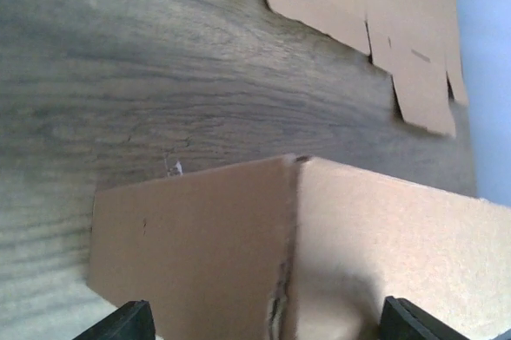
The distance from the camera to the paper box at (266, 262) is 8.3 centimetres.
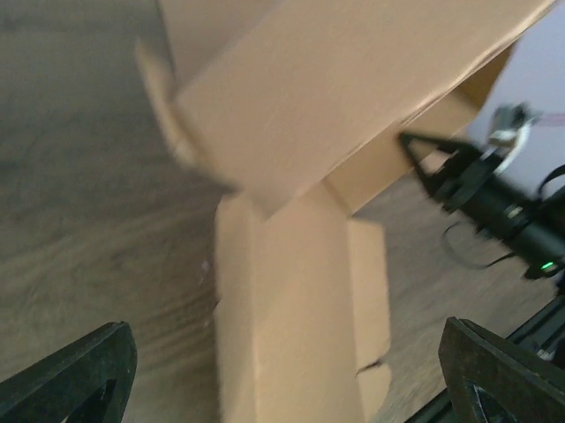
The distance from the camera to the box at (287, 97) is 11.5 centimetres.
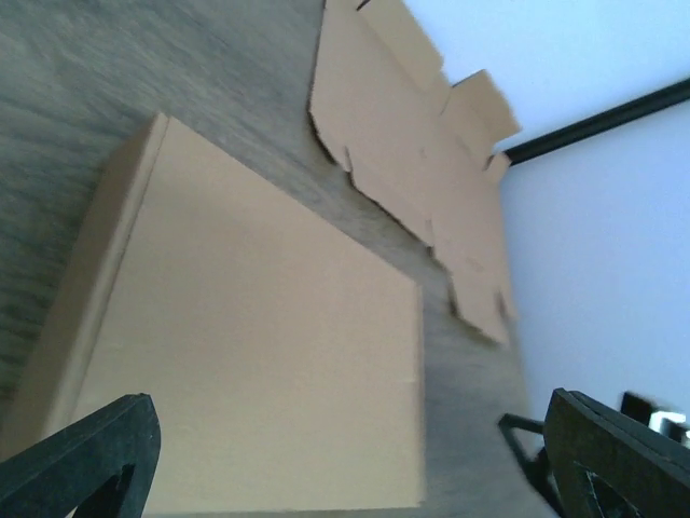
The distance from the camera to the box at (211, 297) is 21.2 centimetres.
